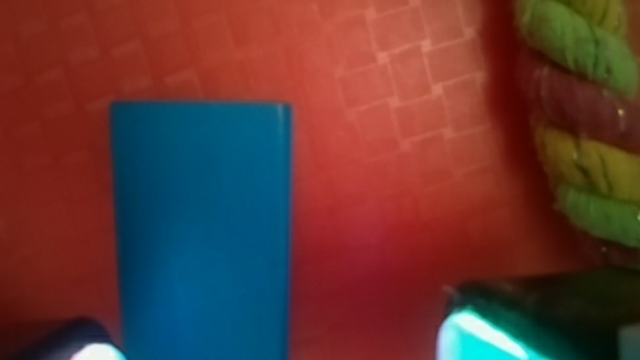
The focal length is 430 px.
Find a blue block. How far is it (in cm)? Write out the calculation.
Position in the image: (203, 266)
Edges: (119, 274), (289, 274)
Apparent span = 289 - 119 = 170 px
True span ≈ 3.0 cm
Distance = focal length · true span / apparent span = 430 · 3.0 / 170 = 7.6 cm
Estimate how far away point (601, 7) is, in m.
0.06
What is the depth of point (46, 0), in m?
0.08
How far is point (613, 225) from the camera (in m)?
0.07
